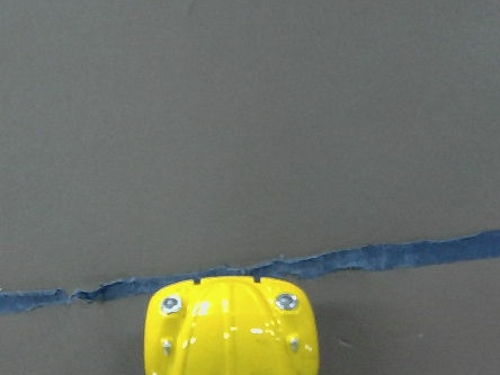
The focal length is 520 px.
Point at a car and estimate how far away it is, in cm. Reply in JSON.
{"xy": [232, 360], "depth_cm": 13.4}
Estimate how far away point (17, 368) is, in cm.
19.5
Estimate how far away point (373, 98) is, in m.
0.203
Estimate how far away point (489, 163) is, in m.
0.196
